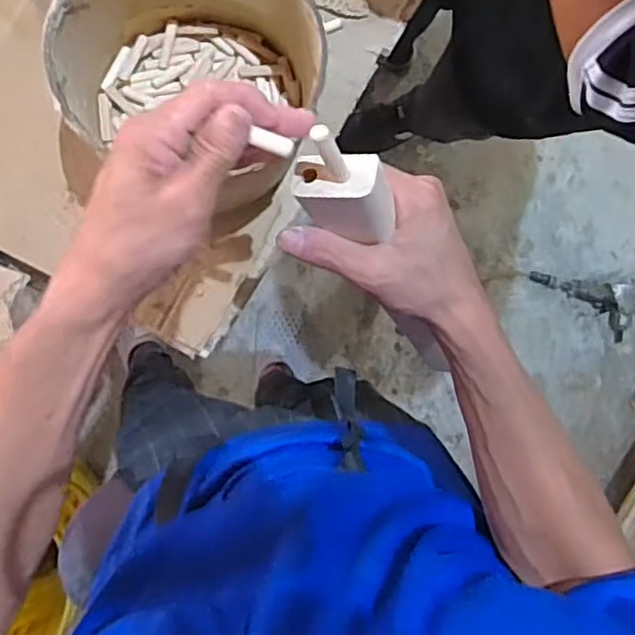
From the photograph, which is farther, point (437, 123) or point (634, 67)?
point (437, 123)

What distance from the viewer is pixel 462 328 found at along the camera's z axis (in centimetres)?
42.0

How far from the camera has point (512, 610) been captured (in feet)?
1.224

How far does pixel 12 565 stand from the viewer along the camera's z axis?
392mm

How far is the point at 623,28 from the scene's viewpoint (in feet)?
1.391

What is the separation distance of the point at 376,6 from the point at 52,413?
0.533 metres

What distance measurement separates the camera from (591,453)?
1583mm

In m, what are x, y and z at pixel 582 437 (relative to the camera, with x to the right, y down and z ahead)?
(0.614, 0.264, 1.574)

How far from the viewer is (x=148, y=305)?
675 millimetres

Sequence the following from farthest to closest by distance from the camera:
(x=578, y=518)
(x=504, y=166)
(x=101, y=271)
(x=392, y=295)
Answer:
(x=504, y=166), (x=578, y=518), (x=392, y=295), (x=101, y=271)

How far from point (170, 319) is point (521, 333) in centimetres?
104.9

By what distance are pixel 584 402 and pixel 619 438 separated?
0.122m

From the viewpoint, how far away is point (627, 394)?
5.122ft

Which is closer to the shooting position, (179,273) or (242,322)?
(179,273)

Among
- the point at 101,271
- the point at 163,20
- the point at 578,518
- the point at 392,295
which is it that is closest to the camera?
the point at 101,271

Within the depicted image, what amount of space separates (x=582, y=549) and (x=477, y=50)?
495 mm

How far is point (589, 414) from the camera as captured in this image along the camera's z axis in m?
1.563

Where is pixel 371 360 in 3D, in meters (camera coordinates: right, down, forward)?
(0.121, 0.082, 1.474)

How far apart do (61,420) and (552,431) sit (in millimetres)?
301

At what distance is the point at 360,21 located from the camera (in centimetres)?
67.0

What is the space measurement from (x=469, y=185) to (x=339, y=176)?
1.179 meters

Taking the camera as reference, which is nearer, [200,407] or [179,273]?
[179,273]

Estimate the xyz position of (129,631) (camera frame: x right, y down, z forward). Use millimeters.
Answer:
(-89, 146, 354)
